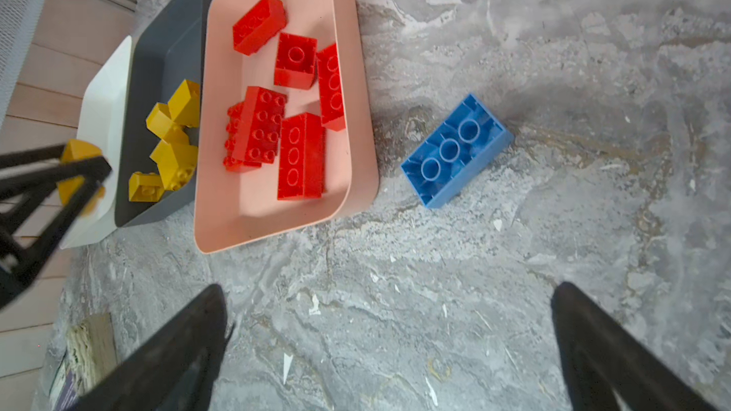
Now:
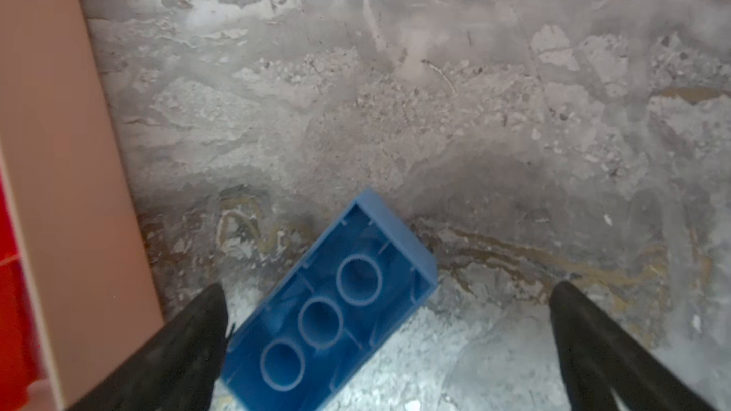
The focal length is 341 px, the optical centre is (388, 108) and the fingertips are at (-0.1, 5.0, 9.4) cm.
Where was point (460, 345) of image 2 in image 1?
[527, 189]
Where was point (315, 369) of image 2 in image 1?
[445, 170]
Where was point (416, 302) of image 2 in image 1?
[495, 139]
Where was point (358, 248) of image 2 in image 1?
[470, 116]
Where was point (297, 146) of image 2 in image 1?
[447, 85]
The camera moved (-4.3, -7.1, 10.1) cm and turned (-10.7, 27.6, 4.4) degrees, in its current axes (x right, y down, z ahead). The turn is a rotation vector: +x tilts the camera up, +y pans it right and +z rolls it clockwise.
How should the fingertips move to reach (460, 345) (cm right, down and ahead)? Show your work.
Same point in image 1: (527, 189)
Lens distortion: small
Without the rotation = (527, 189) rotated by (10.7, -27.6, -4.4) degrees = (357, 116)
Shift in y = 116 - 345 = -229 px
Pixels from centre = 116 - 108 = 8 px
Depth = (focal length * move down - pixels from centre * move ahead) / shift = (341 * (-7.1) - 8 * 10.1) / (-229) = (-2421.1 - 80.8) / (-229) = -2501.9 / (-229) = 10.9 cm
Right of the camera ~ 2.3 cm
Down from the camera ~ 7.1 cm
From the fingertips = (right, down, depth) - fingertips = (2.3, 7.1, 10.9) - (-0.1, 5.0, 9.4) = (2.4, 2.1, 1.5) cm
Is that point where the fingertips would close? no
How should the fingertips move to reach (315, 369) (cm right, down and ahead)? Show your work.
Same point in image 1: (445, 170)
Lens distortion: small
Without the rotation = (445, 170) rotated by (10.7, -27.6, -4.4) degrees = (279, 107)
Shift in y = 107 - 369 = -262 px
Pixels from centre = 107 - 108 = -1 px
Depth = (focal length * move down - pixels from centre * move ahead) / shift = (341 * (-7.1) - (-1) * 10.1) / (-262) = (-2421.1 - (-10.1)) / (-262) = -2411 / (-262) = 9.2 cm
Right of the camera ~ -1.9 cm
Down from the camera ~ 6.6 cm
From the fingertips = (right, down, depth) - fingertips = (-1.9, 6.6, 9.2) - (-0.1, 5.0, 9.4) = (-1.8, 1.6, -0.2) cm
Is that point where the fingertips would close? maybe
